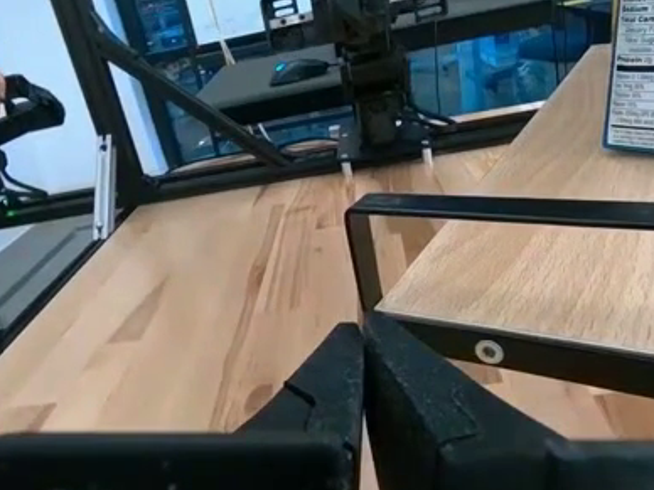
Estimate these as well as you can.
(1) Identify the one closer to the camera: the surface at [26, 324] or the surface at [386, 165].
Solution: The surface at [26, 324] is nearer.
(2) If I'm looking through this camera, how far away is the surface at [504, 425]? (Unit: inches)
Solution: Roughly 2.5 in from the viewpoint.
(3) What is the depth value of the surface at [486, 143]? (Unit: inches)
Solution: The surface at [486, 143] sits about 28.7 in away.
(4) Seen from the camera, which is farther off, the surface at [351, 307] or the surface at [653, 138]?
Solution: The surface at [351, 307] lies farther out.
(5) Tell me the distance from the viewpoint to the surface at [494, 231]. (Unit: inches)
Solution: About 7.3 in from the camera.
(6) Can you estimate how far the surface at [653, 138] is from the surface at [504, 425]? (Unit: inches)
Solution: It's about 7.6 in.
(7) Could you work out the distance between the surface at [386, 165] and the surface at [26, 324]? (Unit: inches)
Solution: approx 18.3 in
